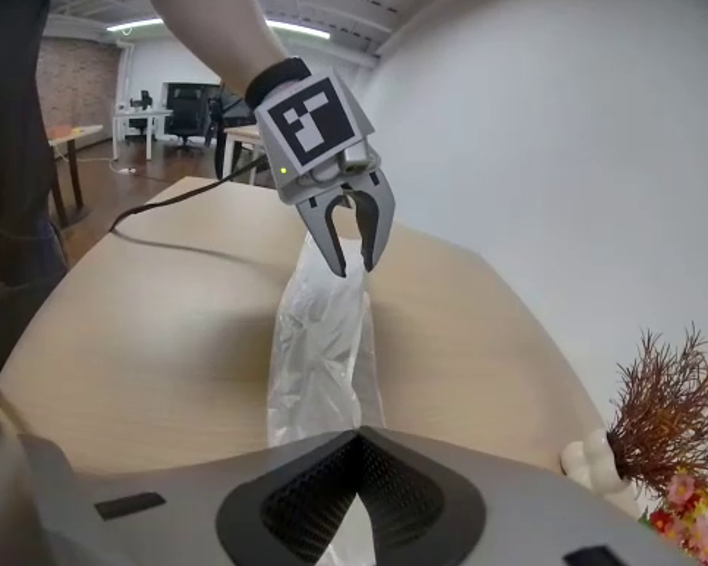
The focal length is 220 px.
How far off is the spot at (428, 178) from whoever took this picture?
Answer: About 130.3 centimetres.
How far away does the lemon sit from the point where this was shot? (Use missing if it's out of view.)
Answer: missing
Could you estimate how far the bag is from the camera? (Use missing if it's out of view.)
Answer: About 23.2 centimetres.
